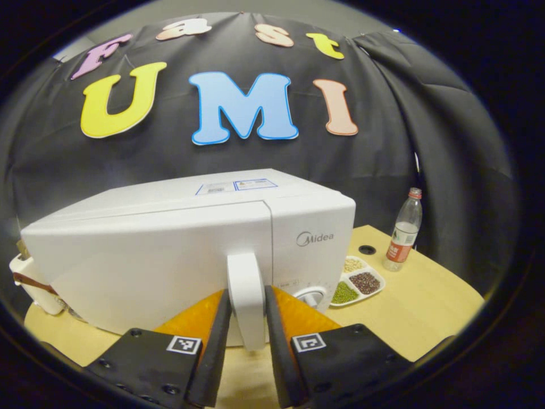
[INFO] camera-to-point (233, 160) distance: 56 centimeters
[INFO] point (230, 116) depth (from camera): 51 centimeters
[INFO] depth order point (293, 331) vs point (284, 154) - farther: point (284, 154)
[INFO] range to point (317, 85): 56 centimeters
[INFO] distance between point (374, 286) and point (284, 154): 51 centimeters
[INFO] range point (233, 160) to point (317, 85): 50 centimeters
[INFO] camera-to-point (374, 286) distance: 32 centimeters
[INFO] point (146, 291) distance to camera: 11 centimeters
